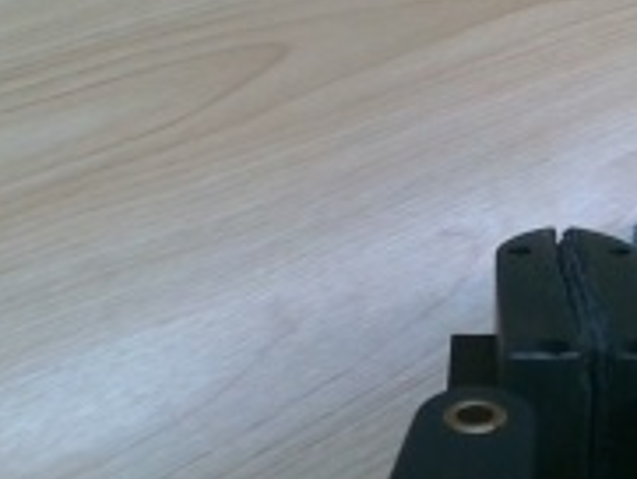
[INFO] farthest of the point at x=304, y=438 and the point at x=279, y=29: The point at x=279, y=29
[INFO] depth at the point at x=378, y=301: 15.8 cm
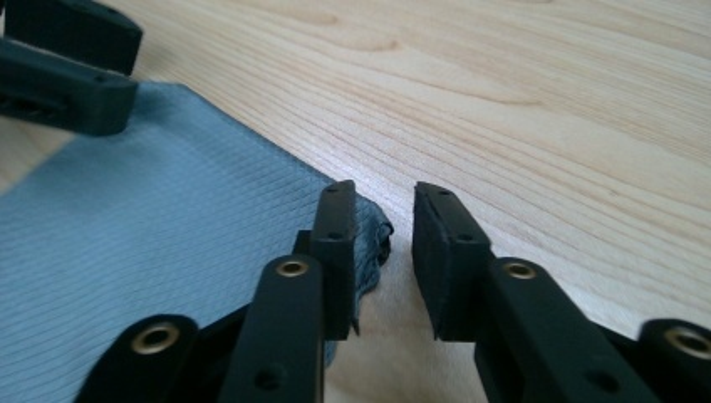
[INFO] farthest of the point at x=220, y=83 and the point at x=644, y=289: The point at x=220, y=83
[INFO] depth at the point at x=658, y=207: 11.9 cm
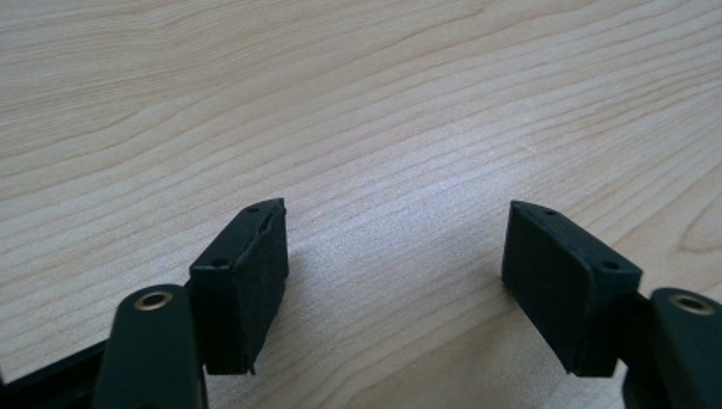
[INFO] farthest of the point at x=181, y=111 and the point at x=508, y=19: The point at x=508, y=19
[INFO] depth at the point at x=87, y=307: 10.1 cm
